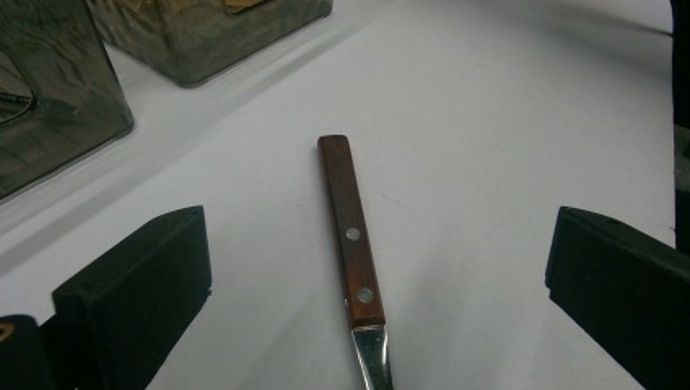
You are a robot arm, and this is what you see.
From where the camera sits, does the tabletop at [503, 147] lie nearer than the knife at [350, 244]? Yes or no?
no
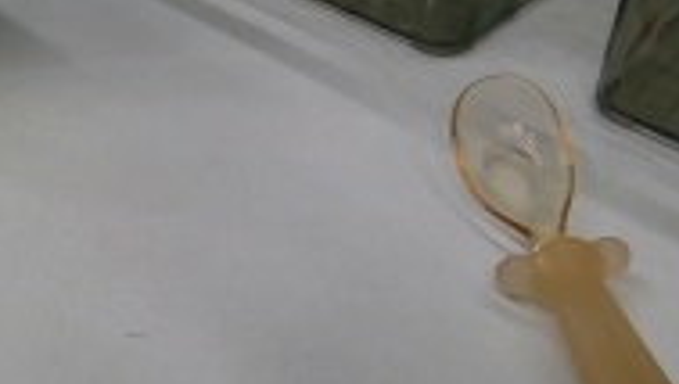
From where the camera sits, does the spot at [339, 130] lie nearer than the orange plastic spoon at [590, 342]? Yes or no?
no
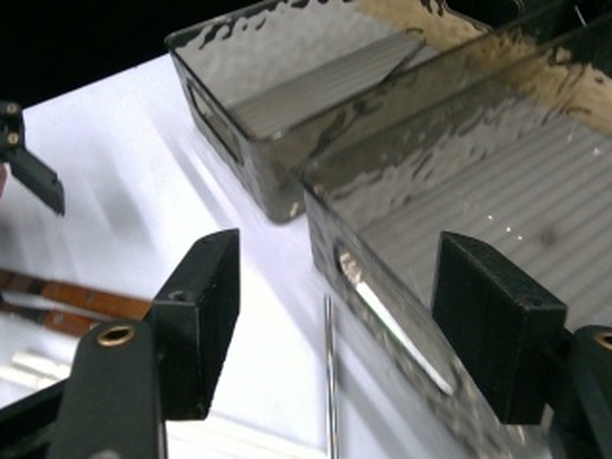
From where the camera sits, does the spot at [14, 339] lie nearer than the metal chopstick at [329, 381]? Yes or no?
no
